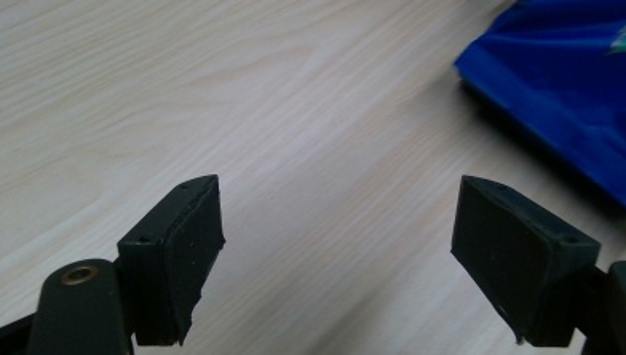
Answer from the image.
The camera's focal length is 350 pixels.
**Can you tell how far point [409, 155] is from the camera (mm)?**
162

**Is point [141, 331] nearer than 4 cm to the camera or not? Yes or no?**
no

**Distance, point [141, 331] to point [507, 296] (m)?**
0.079

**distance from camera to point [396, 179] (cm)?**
15.5

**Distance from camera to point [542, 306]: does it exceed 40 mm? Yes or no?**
yes

